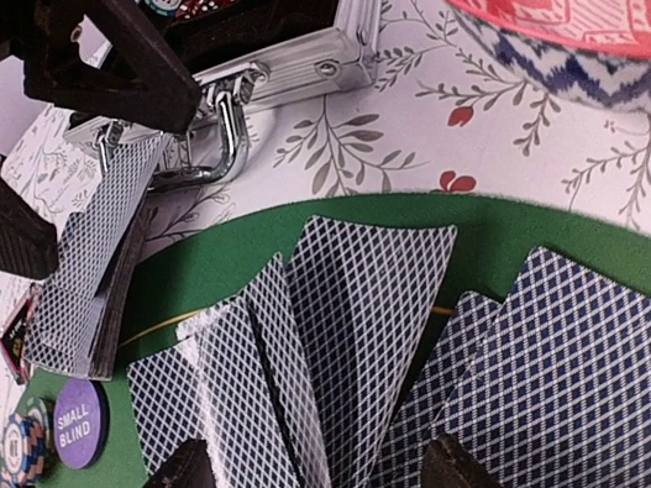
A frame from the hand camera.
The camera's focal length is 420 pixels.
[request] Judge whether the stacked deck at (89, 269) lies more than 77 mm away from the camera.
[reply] yes
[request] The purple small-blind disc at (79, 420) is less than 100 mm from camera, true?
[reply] no
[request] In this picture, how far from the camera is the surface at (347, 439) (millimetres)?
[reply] approx. 105 mm
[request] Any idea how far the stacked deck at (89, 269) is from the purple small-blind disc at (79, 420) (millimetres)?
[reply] approx. 73 mm
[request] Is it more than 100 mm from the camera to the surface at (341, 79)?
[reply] yes
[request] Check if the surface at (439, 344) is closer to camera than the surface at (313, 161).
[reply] yes
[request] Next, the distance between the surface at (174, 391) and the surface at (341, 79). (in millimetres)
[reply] approx. 135 mm
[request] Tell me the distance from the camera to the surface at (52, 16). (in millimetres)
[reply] approx. 96 mm
